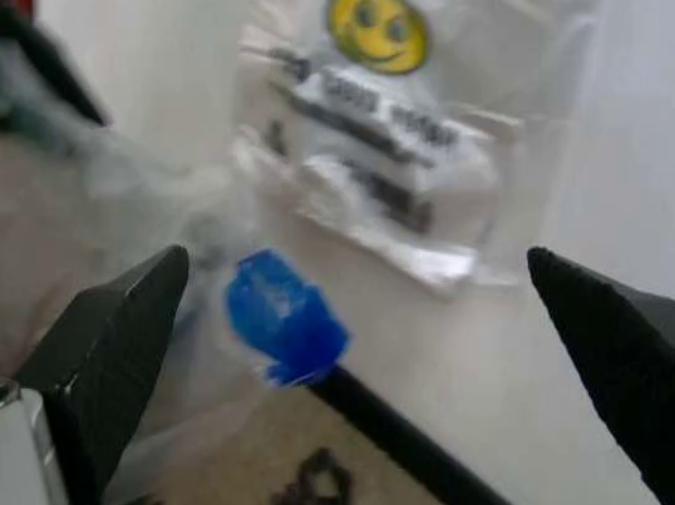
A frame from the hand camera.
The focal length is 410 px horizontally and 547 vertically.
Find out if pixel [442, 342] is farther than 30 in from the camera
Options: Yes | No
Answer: No
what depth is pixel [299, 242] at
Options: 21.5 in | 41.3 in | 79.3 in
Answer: 21.5 in
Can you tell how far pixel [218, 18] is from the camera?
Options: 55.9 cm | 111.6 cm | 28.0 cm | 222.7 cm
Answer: 55.9 cm
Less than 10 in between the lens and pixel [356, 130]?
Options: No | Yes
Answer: No
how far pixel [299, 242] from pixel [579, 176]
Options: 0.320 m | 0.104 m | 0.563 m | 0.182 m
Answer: 0.320 m
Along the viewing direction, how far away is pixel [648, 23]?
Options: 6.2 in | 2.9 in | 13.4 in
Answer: 13.4 in
